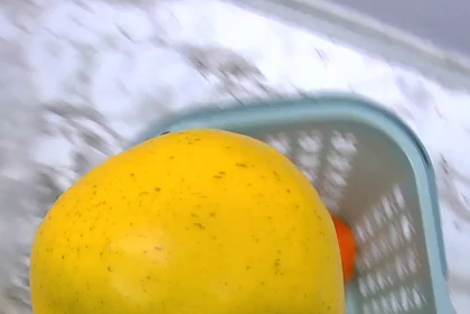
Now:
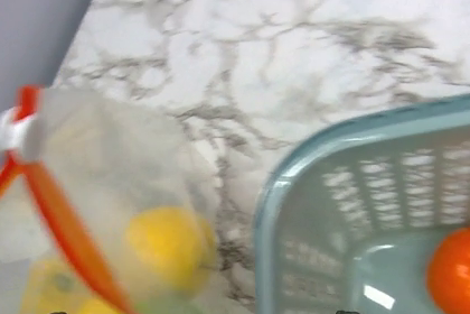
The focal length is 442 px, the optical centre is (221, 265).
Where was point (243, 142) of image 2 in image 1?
[99, 140]
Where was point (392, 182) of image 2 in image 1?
hidden
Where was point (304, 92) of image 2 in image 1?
[158, 100]
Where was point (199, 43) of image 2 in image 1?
[59, 45]
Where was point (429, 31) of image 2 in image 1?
[259, 63]
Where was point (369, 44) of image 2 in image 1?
[213, 67]
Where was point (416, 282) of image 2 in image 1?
hidden
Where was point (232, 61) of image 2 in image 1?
[90, 65]
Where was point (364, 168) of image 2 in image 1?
hidden
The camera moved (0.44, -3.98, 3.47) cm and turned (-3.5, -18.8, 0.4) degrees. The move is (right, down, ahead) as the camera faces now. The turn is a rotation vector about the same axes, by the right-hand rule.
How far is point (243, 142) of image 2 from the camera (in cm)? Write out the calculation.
Same point in image 1: (99, 140)
Lens distortion: small
Corrected for the turn = (99, 140) rotated by (3.5, 18.8, -0.4) degrees = (245, 115)
Parallax in y = 115 − 142 = -27 px
Pixels from centre = 115 − 265 = -150 px
Depth = (focal length × move down − pixels from centre × move ahead) / parallax = (442 × (-3.98) − (-150) × 3.47) / (-27) = (-1759.16 − (-520.5)) / (-27) = -1238.66 / (-27) = 45.9 cm
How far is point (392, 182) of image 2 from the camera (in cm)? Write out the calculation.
Same point in image 1: hidden, so can't triangulate
Depth by eye ≈ 27.2 cm
